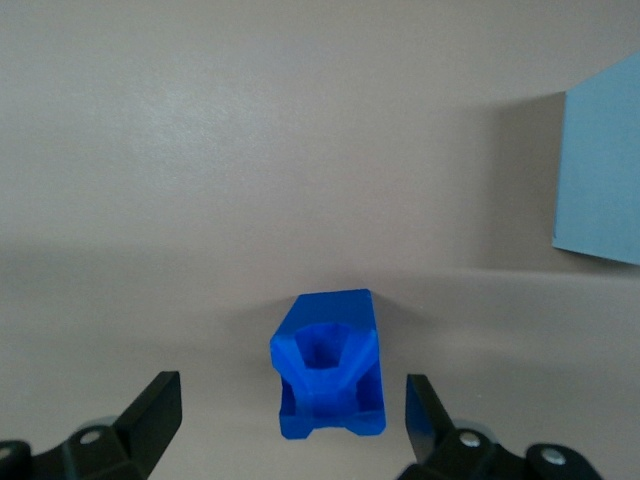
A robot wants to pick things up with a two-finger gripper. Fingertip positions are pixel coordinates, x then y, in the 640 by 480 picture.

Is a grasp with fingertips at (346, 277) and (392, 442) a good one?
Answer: Yes

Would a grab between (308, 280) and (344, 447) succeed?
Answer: Yes

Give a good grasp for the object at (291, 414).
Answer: [[259, 369], [404, 361]]

